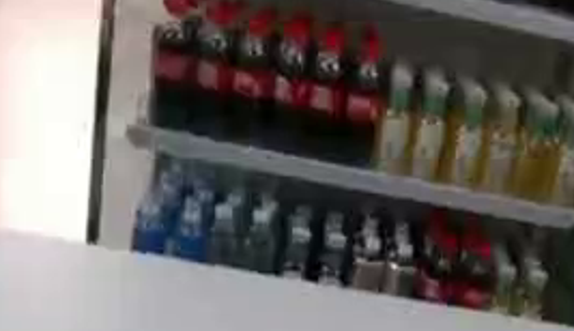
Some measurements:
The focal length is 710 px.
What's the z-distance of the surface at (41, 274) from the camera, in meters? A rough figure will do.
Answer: Somewhere near 0.60m.
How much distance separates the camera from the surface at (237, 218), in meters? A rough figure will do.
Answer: 1.44m or so.
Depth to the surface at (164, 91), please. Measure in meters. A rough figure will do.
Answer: It's 1.42m away.
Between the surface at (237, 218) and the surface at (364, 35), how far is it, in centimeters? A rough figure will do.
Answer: About 50cm apart.
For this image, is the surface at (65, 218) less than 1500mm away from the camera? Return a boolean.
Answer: False
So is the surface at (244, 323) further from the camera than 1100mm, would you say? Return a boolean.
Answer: False
